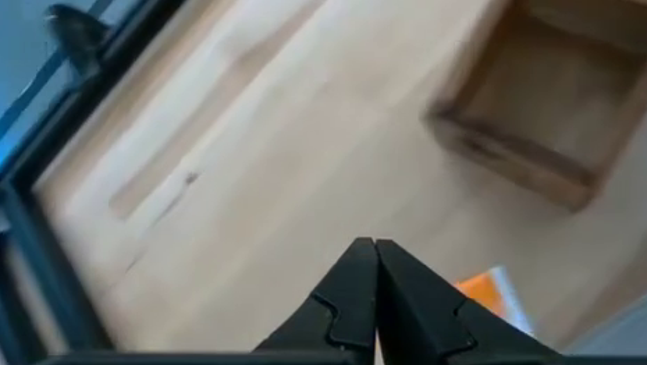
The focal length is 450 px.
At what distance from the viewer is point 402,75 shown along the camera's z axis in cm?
26.7

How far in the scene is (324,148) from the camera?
27.9cm

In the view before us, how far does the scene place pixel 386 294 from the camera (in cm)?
8.5

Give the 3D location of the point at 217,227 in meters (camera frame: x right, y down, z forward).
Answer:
(-0.069, 0.030, 0.299)

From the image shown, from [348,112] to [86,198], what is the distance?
21.7cm

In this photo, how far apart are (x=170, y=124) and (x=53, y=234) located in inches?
5.15

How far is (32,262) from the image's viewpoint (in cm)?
33.9

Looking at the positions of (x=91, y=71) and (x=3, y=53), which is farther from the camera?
(x=3, y=53)

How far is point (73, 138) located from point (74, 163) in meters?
0.021

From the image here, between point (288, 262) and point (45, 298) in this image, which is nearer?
point (288, 262)

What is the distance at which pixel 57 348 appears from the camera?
32.1 centimetres

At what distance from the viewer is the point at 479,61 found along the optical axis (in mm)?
228

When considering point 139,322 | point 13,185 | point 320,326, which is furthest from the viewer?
point 13,185

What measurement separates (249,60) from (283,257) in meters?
0.137

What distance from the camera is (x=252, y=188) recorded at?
29.4cm

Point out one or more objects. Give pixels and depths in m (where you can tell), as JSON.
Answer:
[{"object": "white-and-orange sachet", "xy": [489, 294]}, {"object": "wooden box", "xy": [560, 85], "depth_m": 0.227}]

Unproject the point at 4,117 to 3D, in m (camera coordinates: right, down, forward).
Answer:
(-1.273, -0.259, 1.834)

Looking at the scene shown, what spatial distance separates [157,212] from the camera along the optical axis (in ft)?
1.055
